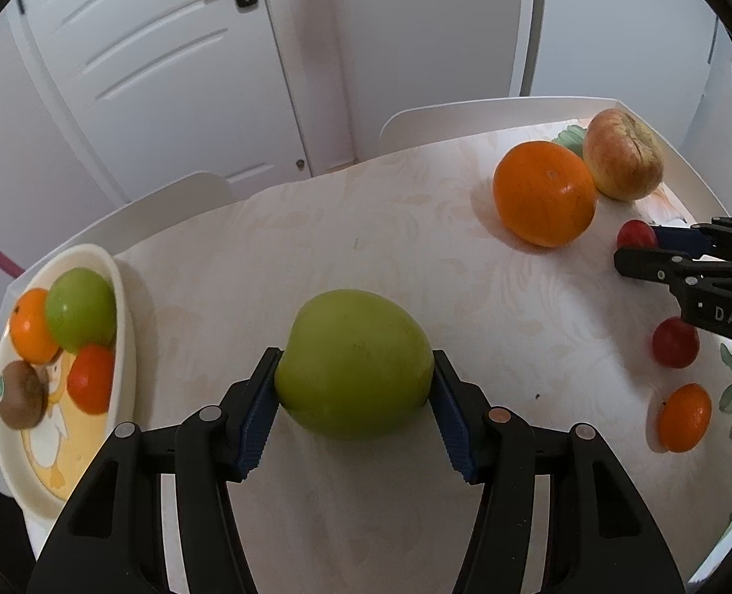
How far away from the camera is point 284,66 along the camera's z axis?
0.744 meters

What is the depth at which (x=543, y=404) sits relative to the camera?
11.6cm

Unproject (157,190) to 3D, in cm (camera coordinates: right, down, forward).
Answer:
(-13.2, -6.6, 15.4)

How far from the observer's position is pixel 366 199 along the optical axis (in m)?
0.180

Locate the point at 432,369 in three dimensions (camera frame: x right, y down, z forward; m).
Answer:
(0.023, 0.025, 0.102)

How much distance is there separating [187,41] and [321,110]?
21.54 inches

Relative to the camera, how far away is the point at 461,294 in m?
0.146

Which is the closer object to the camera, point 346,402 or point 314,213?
point 346,402

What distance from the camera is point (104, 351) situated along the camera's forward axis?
0.113 m

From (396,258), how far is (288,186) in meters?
0.090

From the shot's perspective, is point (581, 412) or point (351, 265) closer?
point (581, 412)

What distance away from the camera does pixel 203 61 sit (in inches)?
24.65

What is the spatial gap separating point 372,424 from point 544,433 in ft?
0.168

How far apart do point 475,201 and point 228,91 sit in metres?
0.974

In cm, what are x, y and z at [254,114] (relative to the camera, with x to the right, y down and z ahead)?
(-37.7, -61.8, 86.2)

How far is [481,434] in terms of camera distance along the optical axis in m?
0.071

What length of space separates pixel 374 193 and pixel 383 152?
0.112ft

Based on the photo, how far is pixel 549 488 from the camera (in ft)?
0.317

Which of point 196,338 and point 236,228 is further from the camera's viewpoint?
point 236,228

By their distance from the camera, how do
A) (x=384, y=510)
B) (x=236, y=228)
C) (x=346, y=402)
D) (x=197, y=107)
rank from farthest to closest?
(x=197, y=107) > (x=236, y=228) > (x=384, y=510) > (x=346, y=402)

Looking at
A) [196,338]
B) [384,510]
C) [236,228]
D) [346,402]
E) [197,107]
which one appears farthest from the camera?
[197,107]

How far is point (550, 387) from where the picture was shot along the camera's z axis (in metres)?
0.119

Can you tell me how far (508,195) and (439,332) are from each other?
3.04 inches
